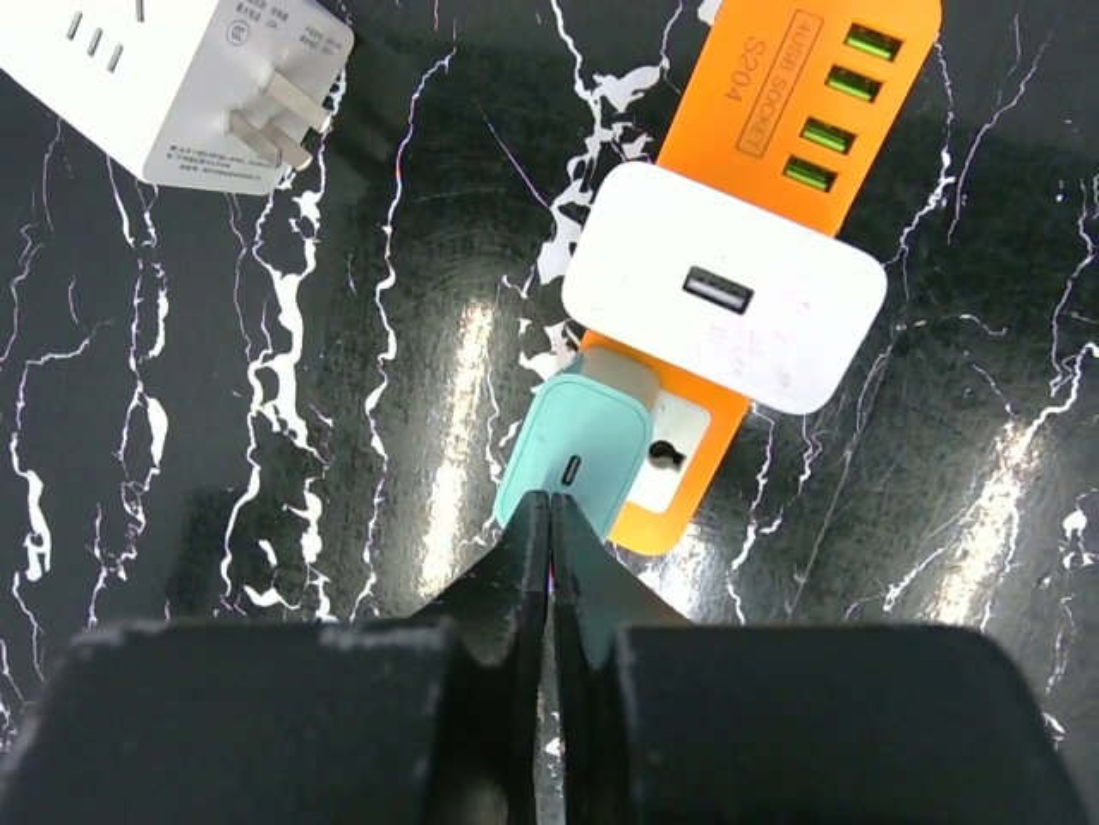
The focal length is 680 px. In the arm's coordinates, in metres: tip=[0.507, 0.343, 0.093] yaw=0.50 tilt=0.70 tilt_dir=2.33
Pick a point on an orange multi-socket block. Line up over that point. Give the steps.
Orange multi-socket block: at (823, 103)
Where the gripper would land: (600, 433)
Gap right in the picture: about 0.059 m
Gap up in the picture: about 0.090 m
Picture right, in the arm's axes = (cos(yaw), sin(yaw)) = (cos(0.50), sin(0.50)) = (0.878, 0.479)
Picture up, in the arm's axes = (-sin(yaw), cos(yaw)) = (-0.479, 0.878)
Move = gap right * picture right + gap up * picture up = 0.059 * (0.878, 0.479) + 0.090 * (-0.479, 0.878) = (0.009, 0.107) m
New position = tip + move = (0.507, 0.343) + (0.009, 0.107) = (0.516, 0.450) m
Length of the move = sqrt(0.009^2 + 0.107^2) = 0.107 m
Already lined up (within 0.02 m)? 0.107 >= 0.02, so no
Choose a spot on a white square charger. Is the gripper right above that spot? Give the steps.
White square charger: at (725, 284)
Where the gripper would land: (600, 433)
Gap right in the picture: about 0.036 m
Gap up in the picture: about 0.047 m
Picture right, in the arm's axes = (cos(yaw), sin(yaw)) = (cos(0.50), sin(0.50)) = (0.878, 0.479)
Picture up, in the arm's axes = (-sin(yaw), cos(yaw)) = (-0.479, 0.878)
Move = gap right * picture right + gap up * picture up = 0.036 * (0.878, 0.479) + 0.047 * (-0.479, 0.878) = (0.009, 0.059) m
New position = tip + move = (0.507, 0.343) + (0.009, 0.059) = (0.516, 0.402) m
Length of the move = sqrt(0.009^2 + 0.059^2) = 0.060 m
Lined up (within 0.02 m)? 0.060 >= 0.02, so no
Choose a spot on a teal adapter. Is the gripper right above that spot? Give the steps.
Teal adapter: at (576, 451)
Where the gripper would land: (600, 433)
Gap right in the picture: about 0.007 m, after correcting for the viewing angle (in raw pixels, the point is left of the landing spot)
Gap up in the picture: about 0.012 m, after correcting for the viewing angle (in raw pixels, the point is below the landing spot)
Picture right, in the arm's axes = (cos(yaw), sin(yaw)) = (cos(0.50), sin(0.50)) = (0.878, 0.479)
Picture up, in the arm's axes = (-sin(yaw), cos(yaw)) = (-0.479, 0.878)
Move = gap right * picture right + gap up * picture up = 0.007 * (0.878, 0.479) + 0.012 * (-0.479, 0.878) = (0.000, 0.014) m
New position = tip + move = (0.507, 0.343) + (0.000, 0.014) = (0.507, 0.357) m
Length of the move = sqrt(0.000^2 + 0.014^2) = 0.014 m
Lined up (within 0.02 m)? 0.014 < 0.02, so yes
